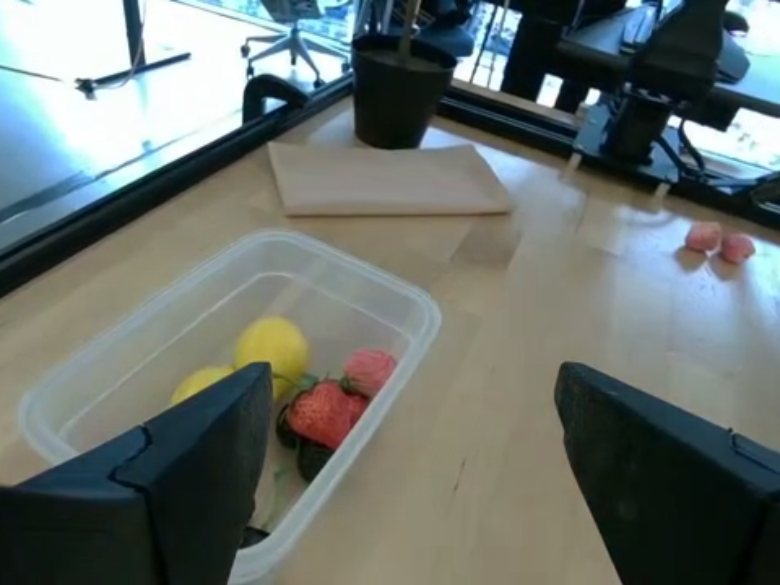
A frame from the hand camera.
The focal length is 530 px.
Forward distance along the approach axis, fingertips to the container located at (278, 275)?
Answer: 19.9 cm
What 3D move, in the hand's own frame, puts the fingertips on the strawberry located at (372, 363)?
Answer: 0.2 cm left, then 7.4 cm down, then 15.8 cm forward
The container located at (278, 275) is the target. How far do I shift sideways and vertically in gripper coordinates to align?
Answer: 5.7 cm left, then 3.8 cm down
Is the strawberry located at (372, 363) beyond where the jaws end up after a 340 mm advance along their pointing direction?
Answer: No
